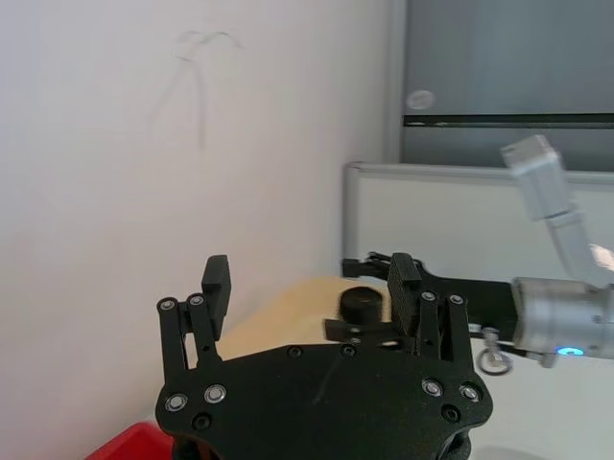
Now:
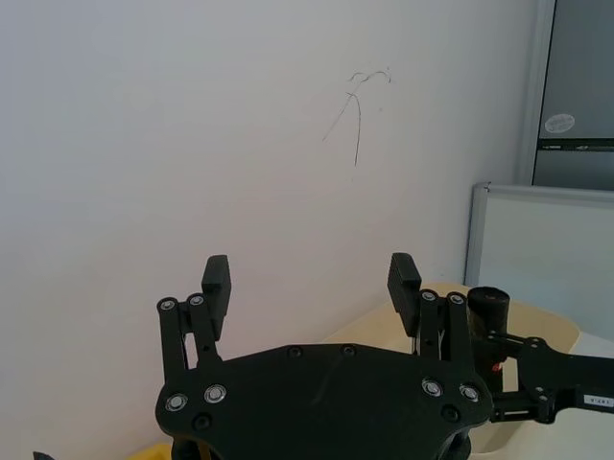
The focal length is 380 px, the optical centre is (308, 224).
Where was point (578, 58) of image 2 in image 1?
[432, 35]
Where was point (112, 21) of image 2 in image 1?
out of view
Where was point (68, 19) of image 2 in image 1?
out of view
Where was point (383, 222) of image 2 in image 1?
[244, 217]
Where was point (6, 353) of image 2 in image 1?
out of view
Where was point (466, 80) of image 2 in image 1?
[329, 50]
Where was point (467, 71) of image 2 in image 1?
[329, 39]
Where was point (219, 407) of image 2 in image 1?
on the gripper
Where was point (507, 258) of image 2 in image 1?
[382, 239]
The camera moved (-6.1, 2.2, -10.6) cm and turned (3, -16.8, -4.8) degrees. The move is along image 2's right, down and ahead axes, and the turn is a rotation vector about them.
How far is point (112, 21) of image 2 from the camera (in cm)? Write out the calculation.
Match in image 1: out of view, so can't triangulate
Depth by eye ≈ 32.0 cm
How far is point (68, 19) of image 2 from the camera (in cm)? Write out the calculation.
Match in image 1: out of view, so can't triangulate
Depth by eye ≈ 29.9 cm
